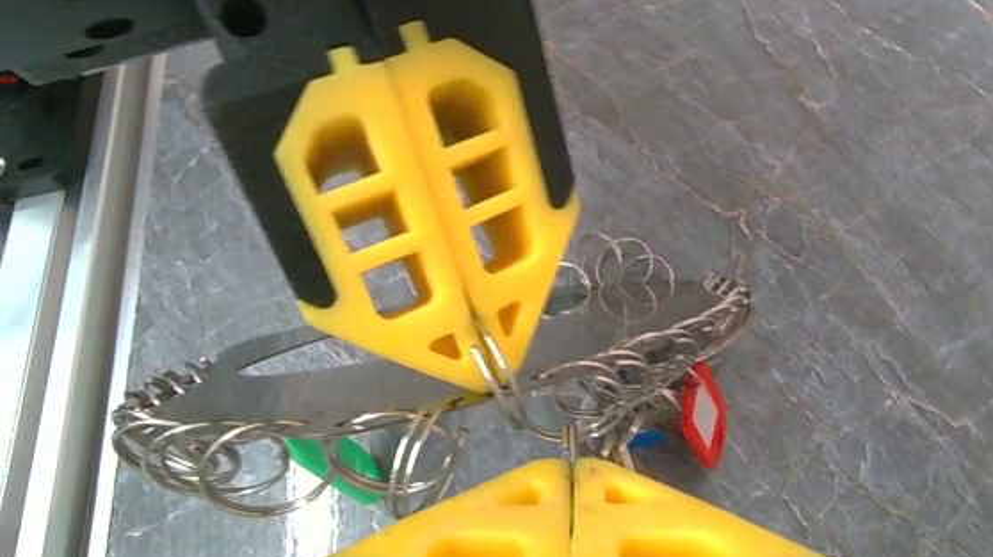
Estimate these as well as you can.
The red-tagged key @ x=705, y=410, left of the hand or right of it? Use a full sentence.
To bring the tool in line with the red-tagged key @ x=705, y=410, nudge it right.
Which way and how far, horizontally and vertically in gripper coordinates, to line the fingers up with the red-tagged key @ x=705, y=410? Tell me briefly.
Move 3.8 cm right and 6.6 cm down.
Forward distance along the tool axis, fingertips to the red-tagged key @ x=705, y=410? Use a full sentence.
The approach-axis offset between the TCP and the red-tagged key @ x=705, y=410 is 9.6 cm.
